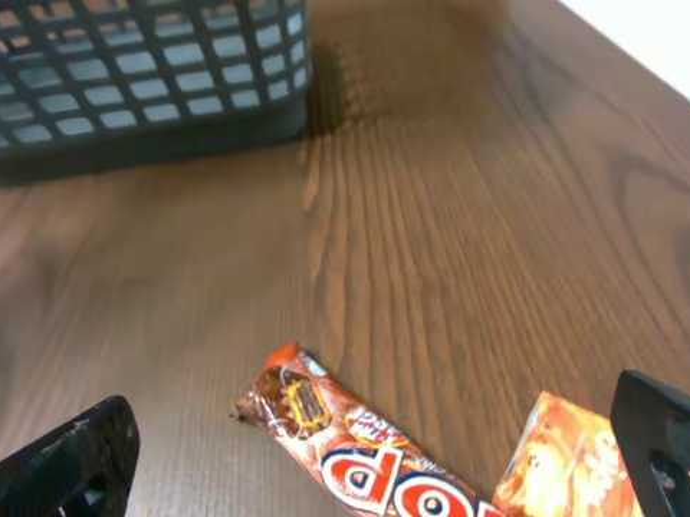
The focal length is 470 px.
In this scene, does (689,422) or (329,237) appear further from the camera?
(329,237)

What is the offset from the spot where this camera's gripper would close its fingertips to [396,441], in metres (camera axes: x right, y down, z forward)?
(0.021, 0.051, 0.122)

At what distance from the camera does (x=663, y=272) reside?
11.03 inches

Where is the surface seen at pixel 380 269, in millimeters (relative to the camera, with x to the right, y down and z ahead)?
(24, 7, 310)

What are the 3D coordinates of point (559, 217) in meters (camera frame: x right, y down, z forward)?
(0.151, -0.029, 0.322)

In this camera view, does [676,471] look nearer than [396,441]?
Yes

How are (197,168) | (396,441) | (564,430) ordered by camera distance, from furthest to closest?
1. (197,168)
2. (396,441)
3. (564,430)

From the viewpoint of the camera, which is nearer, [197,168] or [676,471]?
[676,471]

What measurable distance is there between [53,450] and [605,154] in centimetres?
40.1

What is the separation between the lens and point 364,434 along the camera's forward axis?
0.218 metres

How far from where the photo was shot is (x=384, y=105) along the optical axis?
44.8cm

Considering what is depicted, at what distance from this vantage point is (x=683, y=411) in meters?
0.074

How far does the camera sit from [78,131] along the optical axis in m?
0.386

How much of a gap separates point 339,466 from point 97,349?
17.8 cm

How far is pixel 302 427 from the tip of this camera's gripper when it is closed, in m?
0.135

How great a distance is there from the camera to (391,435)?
22.0 cm

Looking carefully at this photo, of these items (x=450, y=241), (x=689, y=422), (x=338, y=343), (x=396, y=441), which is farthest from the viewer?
(x=450, y=241)

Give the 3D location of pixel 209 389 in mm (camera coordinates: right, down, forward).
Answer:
(-76, 74, 265)

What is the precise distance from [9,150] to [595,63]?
1.801ft

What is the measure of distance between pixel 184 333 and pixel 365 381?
0.390 feet

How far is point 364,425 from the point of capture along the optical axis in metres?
0.223

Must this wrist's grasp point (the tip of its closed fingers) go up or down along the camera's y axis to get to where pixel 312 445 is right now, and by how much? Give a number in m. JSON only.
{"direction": "down", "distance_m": 0.051}

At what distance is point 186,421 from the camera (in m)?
0.254

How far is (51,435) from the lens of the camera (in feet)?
0.251

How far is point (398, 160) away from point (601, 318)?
19.8 cm

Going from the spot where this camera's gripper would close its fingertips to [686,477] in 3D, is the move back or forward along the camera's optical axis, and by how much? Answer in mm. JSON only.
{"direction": "back", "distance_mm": 20}

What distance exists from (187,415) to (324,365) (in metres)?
0.078
